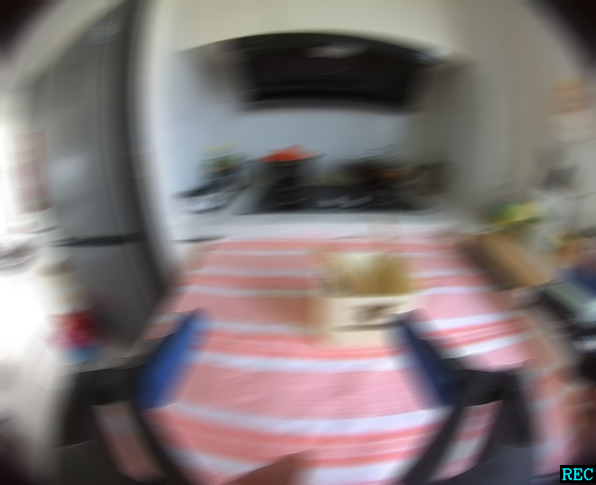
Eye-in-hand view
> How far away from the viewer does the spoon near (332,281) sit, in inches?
16.1
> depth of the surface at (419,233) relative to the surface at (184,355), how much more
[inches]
25.9
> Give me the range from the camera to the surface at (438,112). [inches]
37.9
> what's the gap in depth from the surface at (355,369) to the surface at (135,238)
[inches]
15.7
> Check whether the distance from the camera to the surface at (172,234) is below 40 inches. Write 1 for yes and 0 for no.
1
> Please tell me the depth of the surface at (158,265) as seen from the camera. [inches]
30.4
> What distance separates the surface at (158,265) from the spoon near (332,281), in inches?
27.3
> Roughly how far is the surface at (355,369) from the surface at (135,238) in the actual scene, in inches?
33.8
